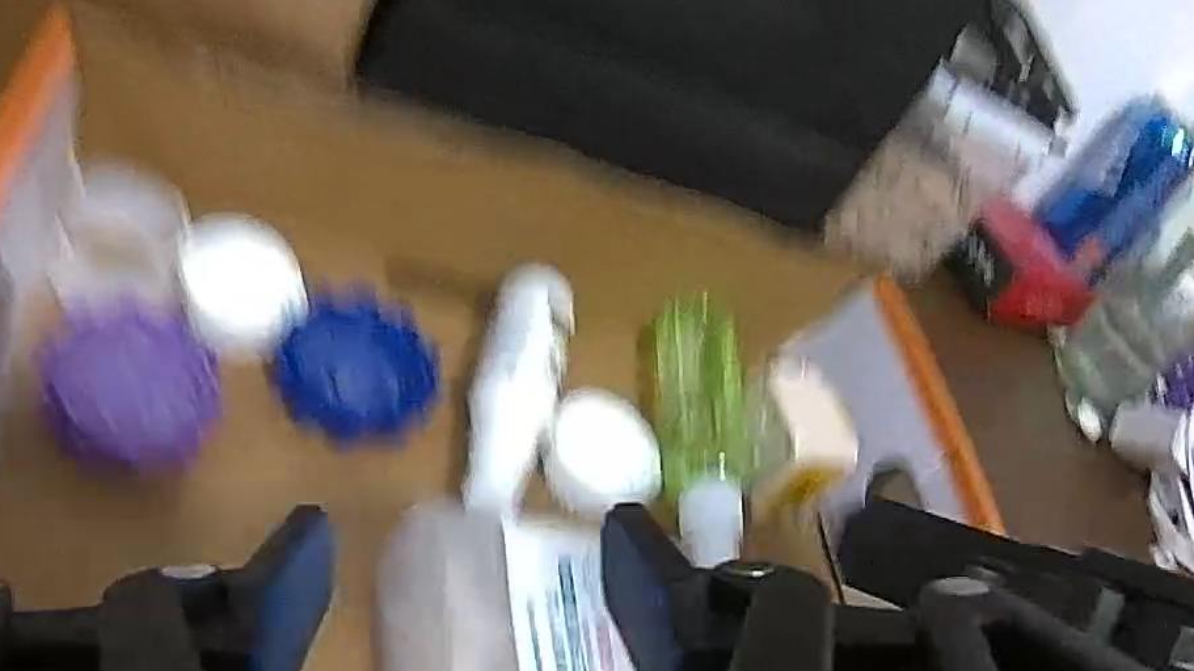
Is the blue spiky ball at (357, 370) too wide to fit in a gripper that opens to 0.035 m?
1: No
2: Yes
2
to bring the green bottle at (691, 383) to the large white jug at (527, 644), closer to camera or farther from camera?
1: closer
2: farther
1
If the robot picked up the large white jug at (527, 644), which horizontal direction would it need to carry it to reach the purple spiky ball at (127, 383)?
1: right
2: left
2
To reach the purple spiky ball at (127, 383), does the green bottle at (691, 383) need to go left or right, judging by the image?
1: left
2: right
1
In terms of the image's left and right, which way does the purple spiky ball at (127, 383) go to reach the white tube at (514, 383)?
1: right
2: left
1
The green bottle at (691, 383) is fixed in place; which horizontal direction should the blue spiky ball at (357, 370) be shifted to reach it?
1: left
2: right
2
